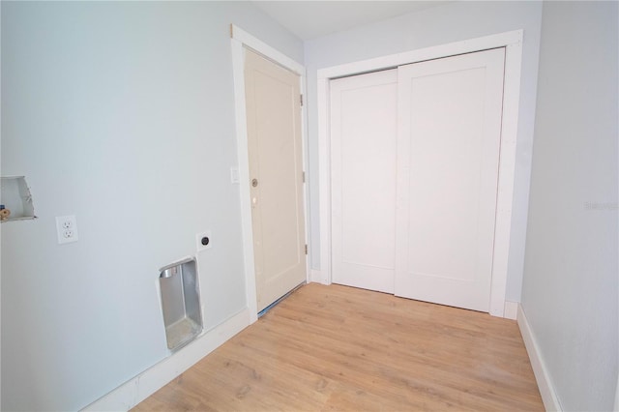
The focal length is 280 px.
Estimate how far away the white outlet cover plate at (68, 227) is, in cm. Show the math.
Edge pixels: (65, 215), (68, 243)
Real size ≈ 11.6 cm
Size in pixels = √((68 − 65)² + (243 − 215)²) = 28 px
Distance = focal length × real size / size in pixels = 280 × 11.6 / 28 = 116.0 cm
